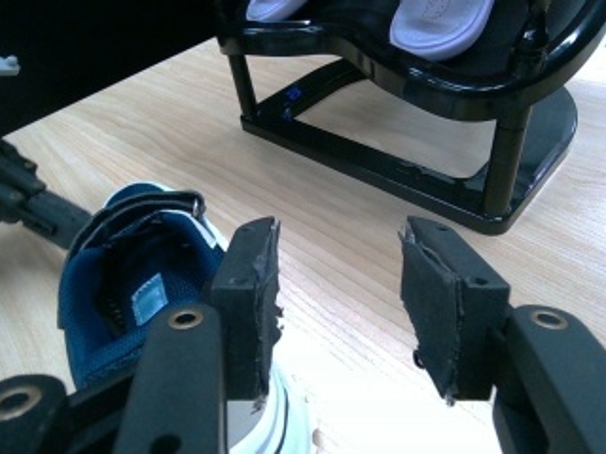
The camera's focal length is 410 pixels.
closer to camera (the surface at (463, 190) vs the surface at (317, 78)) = the surface at (463, 190)
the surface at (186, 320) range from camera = 7 cm
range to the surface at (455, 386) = 8 cm
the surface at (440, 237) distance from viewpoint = 9 cm
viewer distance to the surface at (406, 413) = 20 cm
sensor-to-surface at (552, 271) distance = 24 cm
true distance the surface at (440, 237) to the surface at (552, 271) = 19 cm
